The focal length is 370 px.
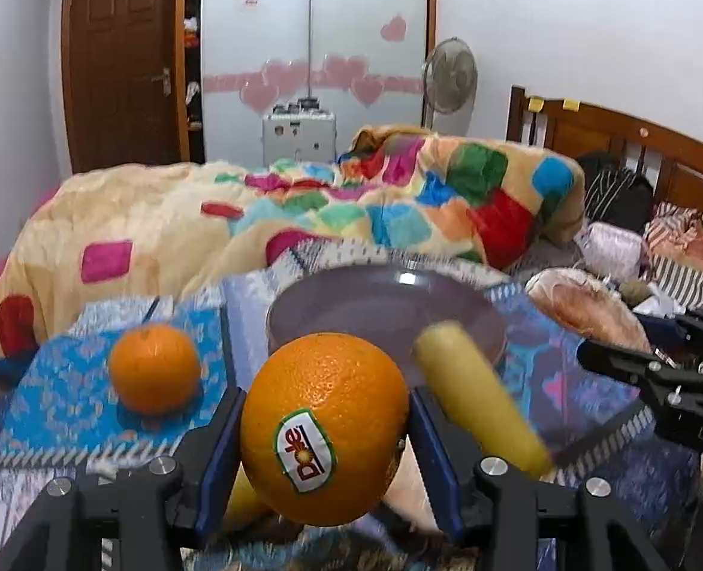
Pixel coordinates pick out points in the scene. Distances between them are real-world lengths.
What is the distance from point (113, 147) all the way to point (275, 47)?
4.406 feet

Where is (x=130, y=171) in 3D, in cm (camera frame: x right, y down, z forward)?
(-56.4, -30.3, 79.5)

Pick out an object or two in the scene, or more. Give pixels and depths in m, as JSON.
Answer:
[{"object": "purple plate", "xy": [329, 299], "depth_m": 0.337}]

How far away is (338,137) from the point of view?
2068 millimetres

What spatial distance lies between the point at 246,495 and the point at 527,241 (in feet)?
2.23

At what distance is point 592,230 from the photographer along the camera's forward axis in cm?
87.5

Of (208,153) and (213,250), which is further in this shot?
(208,153)

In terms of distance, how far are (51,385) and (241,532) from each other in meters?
0.21

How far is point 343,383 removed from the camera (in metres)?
0.10

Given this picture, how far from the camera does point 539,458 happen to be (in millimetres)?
159

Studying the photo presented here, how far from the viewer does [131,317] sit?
38.9 cm

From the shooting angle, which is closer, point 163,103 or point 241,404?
point 241,404

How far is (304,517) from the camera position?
0.09m

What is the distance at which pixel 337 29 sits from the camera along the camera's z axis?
175.9 centimetres

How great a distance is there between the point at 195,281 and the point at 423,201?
51.3 centimetres

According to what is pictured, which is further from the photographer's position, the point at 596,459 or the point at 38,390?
the point at 38,390

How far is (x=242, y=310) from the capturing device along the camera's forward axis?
0.34m

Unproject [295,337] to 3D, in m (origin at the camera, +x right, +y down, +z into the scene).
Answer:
(-0.043, 0.040, 0.281)
